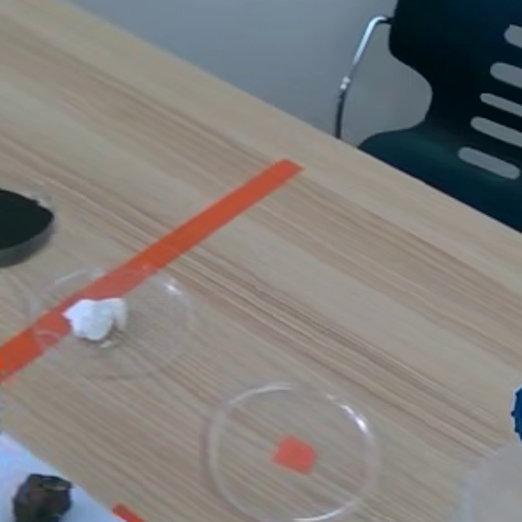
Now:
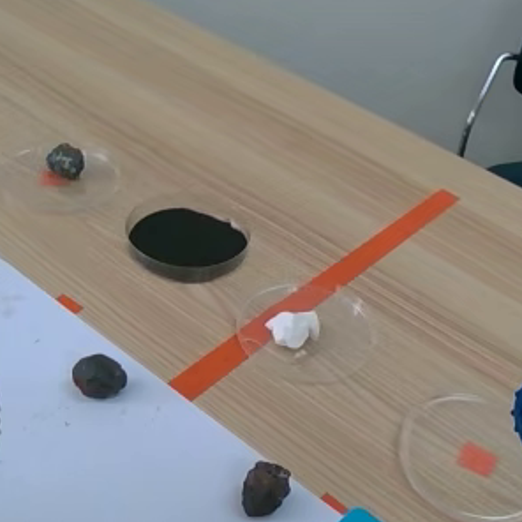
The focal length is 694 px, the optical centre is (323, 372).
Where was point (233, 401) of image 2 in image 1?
[18, 402]
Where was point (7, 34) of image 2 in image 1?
out of view
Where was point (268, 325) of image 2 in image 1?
[67, 315]
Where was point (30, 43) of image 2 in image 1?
out of view
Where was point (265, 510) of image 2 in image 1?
out of view
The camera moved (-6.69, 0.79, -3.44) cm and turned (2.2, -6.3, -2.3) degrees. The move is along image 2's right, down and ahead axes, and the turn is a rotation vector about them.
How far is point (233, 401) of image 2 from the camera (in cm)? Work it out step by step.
Same point in image 1: (18, 402)
Lens distortion: small
With the camera's turn undone = (18, 402) rotated by (-2.2, 6.3, 2.3) degrees = (103, 417)
Parallax in x = 103 - 233 = -130 px
Pixels from centre = 103 - 323 = -220 px
Depth = (focal length * move right - pixels from centre * move ahead) / parallax = (694 * (-6.69) - (-220) * (-3.44)) / (-130) = (-4642.86 - 756.8) / (-130) = -5399.66 / (-130) = 41.5 cm
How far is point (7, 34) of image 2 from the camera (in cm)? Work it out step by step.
Same point in image 1: out of view, so can't triangulate
Estimated depth ~ 67.8 cm
